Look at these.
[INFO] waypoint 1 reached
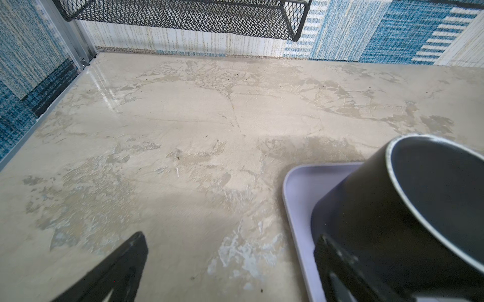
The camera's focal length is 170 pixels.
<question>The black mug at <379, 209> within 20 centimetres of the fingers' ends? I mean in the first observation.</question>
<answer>yes</answer>
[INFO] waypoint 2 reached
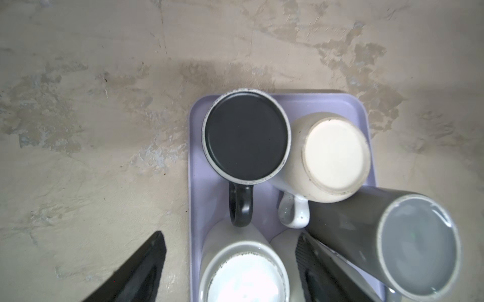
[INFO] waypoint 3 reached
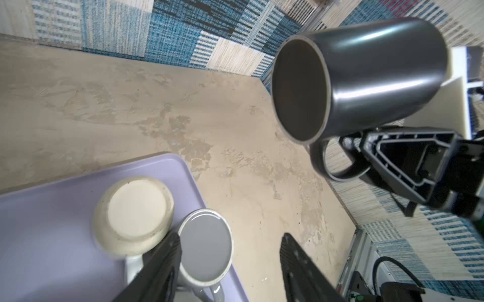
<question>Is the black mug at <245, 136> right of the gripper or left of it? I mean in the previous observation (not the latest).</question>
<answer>right</answer>
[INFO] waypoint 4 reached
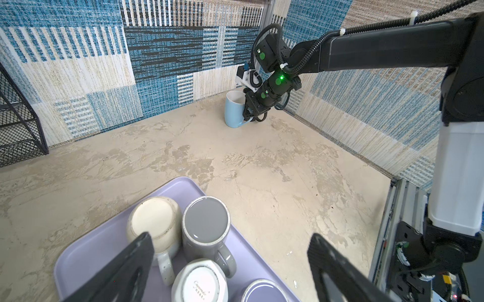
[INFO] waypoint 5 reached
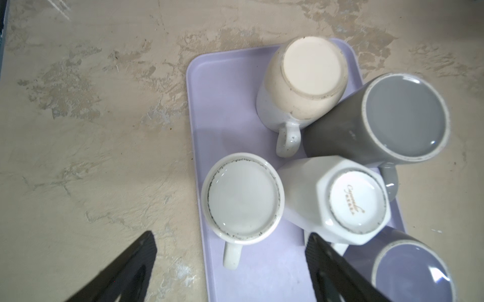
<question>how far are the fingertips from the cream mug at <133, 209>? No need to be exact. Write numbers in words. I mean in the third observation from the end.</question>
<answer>fifteen centimetres</answer>
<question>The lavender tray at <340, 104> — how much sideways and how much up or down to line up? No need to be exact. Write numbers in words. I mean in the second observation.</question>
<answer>right by seventeen centimetres, up by two centimetres</answer>
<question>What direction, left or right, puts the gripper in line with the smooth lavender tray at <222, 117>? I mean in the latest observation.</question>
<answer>left</answer>
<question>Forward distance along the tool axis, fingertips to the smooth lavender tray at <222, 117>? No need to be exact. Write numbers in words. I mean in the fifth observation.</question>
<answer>nineteen centimetres</answer>
